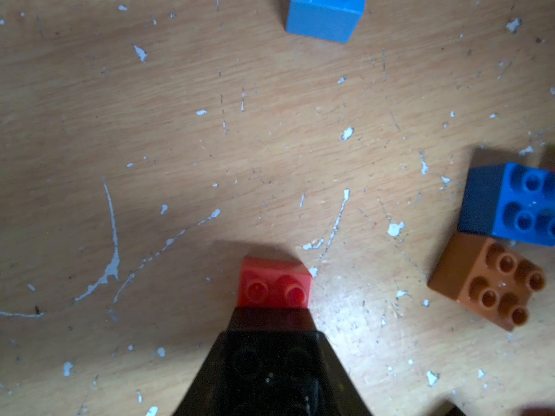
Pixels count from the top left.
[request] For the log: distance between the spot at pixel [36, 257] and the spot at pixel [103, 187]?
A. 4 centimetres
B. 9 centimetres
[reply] A
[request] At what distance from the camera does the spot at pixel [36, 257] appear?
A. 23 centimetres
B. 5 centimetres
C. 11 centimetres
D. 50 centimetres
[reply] C
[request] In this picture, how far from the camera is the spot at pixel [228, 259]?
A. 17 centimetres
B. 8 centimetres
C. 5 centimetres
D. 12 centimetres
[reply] D
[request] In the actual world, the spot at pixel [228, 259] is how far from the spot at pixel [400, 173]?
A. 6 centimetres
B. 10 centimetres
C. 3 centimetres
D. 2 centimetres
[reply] B
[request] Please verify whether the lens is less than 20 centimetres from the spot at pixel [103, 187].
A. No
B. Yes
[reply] B
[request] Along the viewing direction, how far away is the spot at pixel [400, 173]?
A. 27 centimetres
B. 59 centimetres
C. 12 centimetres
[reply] C
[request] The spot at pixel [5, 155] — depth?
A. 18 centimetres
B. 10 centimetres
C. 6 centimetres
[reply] B
